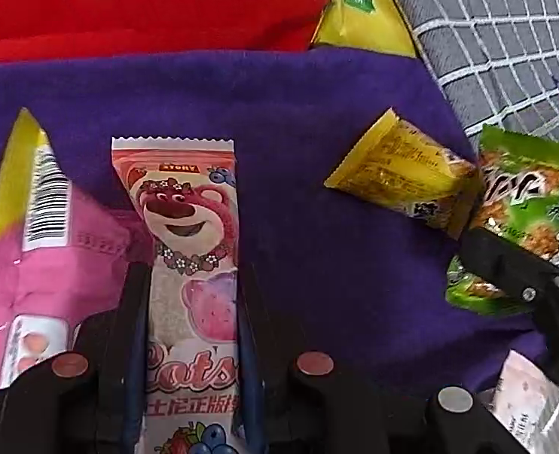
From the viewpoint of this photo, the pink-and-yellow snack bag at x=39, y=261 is 0.126 m away.
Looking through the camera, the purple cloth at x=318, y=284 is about 0.242 m away.
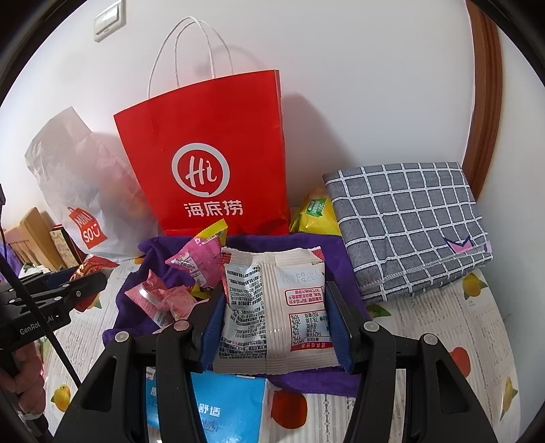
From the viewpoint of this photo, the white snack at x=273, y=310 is 0.098 m away.
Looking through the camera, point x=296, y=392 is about 0.187 m away.
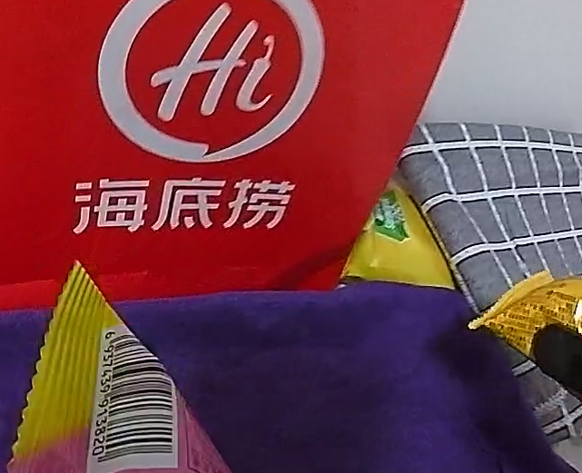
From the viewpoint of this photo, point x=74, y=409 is 0.093 m away.
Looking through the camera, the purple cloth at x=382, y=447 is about 0.277 m away.
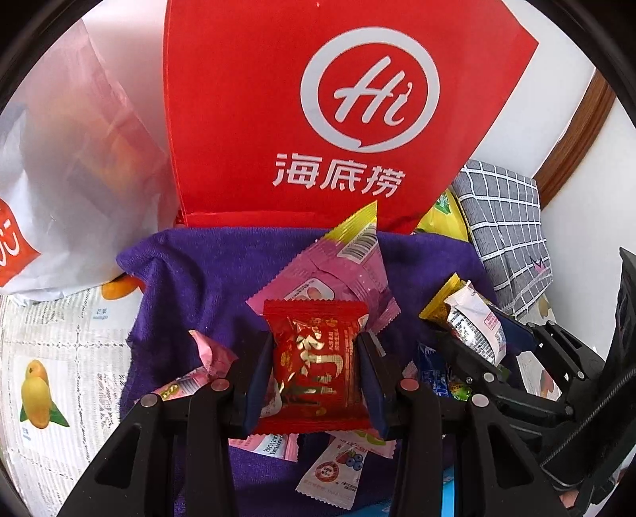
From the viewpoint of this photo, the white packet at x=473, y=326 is 0.138 m away.
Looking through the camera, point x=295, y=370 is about 0.098 m away.
